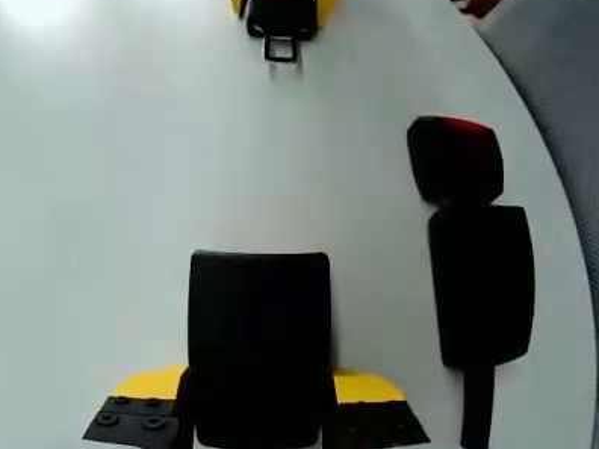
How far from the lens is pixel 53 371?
0.106 metres

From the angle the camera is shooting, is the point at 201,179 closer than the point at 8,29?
Yes

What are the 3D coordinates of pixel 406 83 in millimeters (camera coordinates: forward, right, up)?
(198, 76, 95)

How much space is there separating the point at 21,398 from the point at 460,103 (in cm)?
32.5

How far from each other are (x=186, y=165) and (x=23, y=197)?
0.105m

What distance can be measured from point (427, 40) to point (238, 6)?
159mm

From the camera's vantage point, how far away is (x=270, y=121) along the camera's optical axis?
0.170 metres

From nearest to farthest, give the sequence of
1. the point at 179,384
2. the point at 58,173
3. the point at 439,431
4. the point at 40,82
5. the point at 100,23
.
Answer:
the point at 179,384 → the point at 439,431 → the point at 58,173 → the point at 40,82 → the point at 100,23

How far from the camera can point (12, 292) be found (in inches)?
4.53

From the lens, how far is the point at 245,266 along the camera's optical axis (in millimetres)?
108

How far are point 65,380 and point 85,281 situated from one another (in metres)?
0.050

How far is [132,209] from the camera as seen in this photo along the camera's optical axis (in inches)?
5.58

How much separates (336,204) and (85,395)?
151 millimetres

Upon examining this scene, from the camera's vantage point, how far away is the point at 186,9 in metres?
0.209

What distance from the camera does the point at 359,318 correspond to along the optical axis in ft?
0.449

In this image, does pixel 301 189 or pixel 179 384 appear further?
pixel 301 189

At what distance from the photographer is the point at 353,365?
0.129 meters

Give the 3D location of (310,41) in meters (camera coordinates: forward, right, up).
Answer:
(0.203, 0.012, 0.130)

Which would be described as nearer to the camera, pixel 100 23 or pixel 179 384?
pixel 179 384

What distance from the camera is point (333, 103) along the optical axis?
181mm

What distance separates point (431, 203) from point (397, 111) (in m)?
0.064

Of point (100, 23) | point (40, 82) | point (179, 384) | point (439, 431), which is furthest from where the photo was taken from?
point (100, 23)

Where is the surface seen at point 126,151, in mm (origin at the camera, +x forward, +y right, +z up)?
(153, -93, 40)
